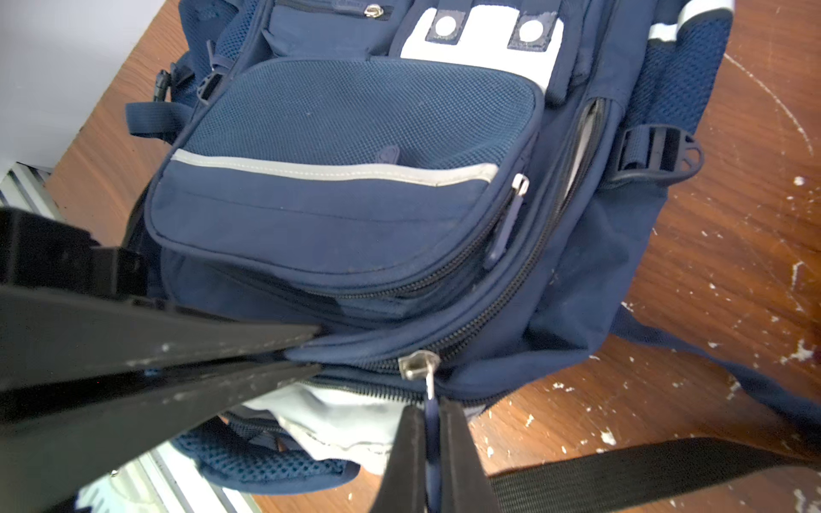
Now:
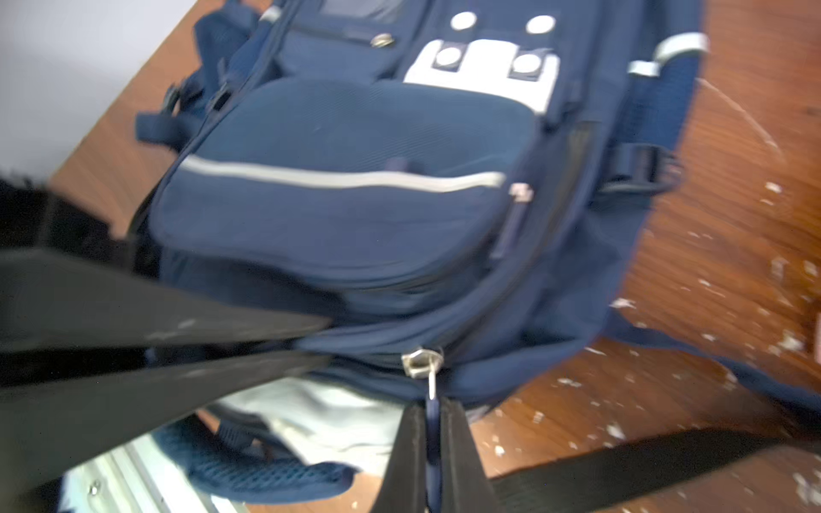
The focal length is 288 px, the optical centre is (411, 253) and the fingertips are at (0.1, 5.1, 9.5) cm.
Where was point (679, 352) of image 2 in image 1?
[680, 359]
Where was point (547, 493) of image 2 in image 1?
[537, 496]
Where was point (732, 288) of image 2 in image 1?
[743, 293]
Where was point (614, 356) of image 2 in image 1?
[611, 363]
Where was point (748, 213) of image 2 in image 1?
[767, 211]
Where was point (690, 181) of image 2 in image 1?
[706, 175]
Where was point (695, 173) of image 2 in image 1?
[712, 166]
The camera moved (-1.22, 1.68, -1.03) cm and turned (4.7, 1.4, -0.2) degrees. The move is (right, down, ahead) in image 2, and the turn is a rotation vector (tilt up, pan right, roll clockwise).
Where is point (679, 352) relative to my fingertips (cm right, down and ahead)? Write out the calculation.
Same point in image 1: (680, 359)
Lens distortion: small
Without the rotation = (680, 359) rotated by (-4.7, -1.4, 0.2) degrees = (676, 385)
Parallax in y = 385 − 352 = 33 px
Pixels from centre = 385 − 253 = 132 px
Depth = (focal length × move down − pixels from centre × move ahead) / parallax = (288 × 1.68 − 132 × (-1.03)) / 33 = (483.84 − (-135.96)) / 33 = 619.8 / 33 = 18.8 cm
Right of the camera ≈ 17.5 cm
Down from the camera ≈ 6.1 cm
Offset = (right, down, depth) − fingertips = (17.5, 6.1, 18.8) − (0.1, 5.1, 9.5) = (17.4, 1.0, 9.3) cm
If I closed now, would that point be between the fingertips? no
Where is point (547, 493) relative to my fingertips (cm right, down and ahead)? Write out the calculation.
Same point in image 1: (537, 496)
Lens distortion: small
Without the rotation = (537, 496) rotated by (-4.7, -1.4, 0.2) degrees = (537, 537)
Parallax in y = 537 − 493 = 44 px
Pixels from centre = 537 − 253 = 284 px
Depth = (focal length × move down − pixels from centre × move ahead) / parallax = (288 × 1.68 − 284 × (-1.03)) / 44 = (483.84 − (-292.52)) / 44 = 776.36 / 44 = 17.6 cm
Right of the camera ≈ 8.4 cm
Down from the camera ≈ 13.7 cm
Offset = (right, down, depth) − fingertips = (8.4, 13.7, 17.6) − (0.1, 5.1, 9.5) = (8.3, 8.6, 8.1) cm
If I closed now, would that point be between the fingertips? no
